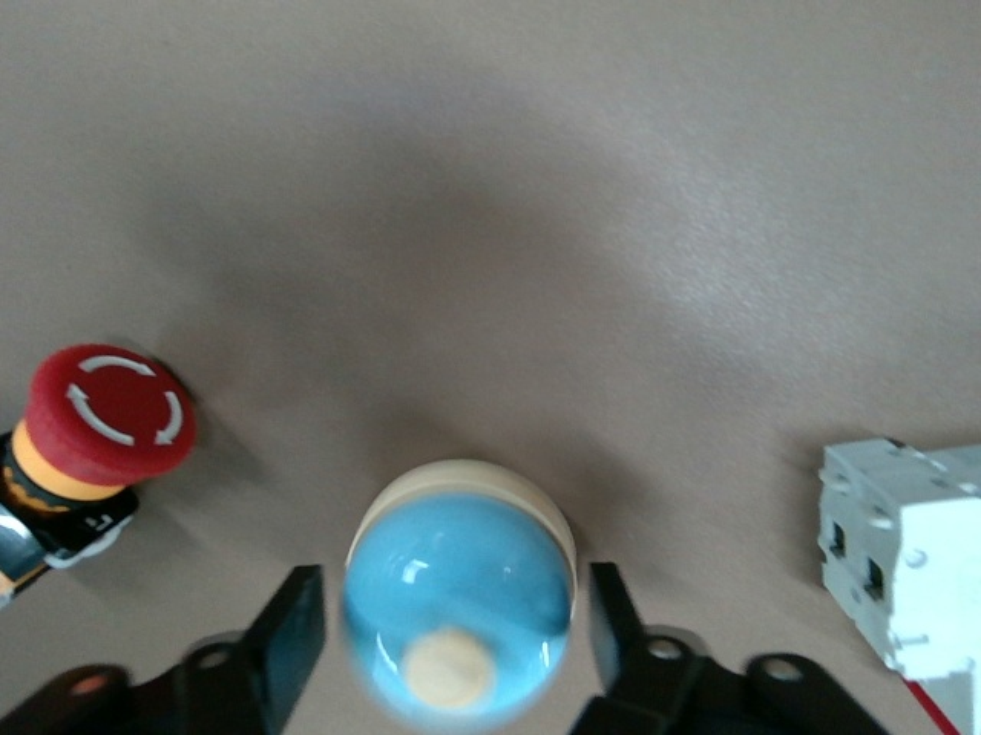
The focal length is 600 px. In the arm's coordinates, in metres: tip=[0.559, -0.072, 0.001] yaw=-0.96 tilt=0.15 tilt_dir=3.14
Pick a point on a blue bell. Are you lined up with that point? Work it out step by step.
Blue bell: at (460, 605)
Going straight down, the gripper lands at: (455, 585)
Error right in the picture ≈ 0.007 m
Error up in the picture ≈ 0.015 m (as if seen from straight overhead; perspective puts the point's pixel below the landing spot)
Picture right, in the arm's axes = (cos(yaw), sin(yaw)) = (cos(-0.96), sin(-0.96)) = (0.574, -0.819)
Picture up, in the arm's axes = (-sin(yaw), cos(yaw)) = (0.819, 0.574)
Move = error right × picture right + error up × picture up = 0.007 × (0.574, -0.819) + 0.015 × (0.819, 0.574) = (0.016, 0.003) m
Target = tip + move = (0.559, -0.072) + (0.016, 0.003) = (0.575, -0.069) m
Length of the move = √(0.016² + 0.003²) = 0.016 m
Lined up (within 0.02 m)? 0.016 < 0.02, so yes
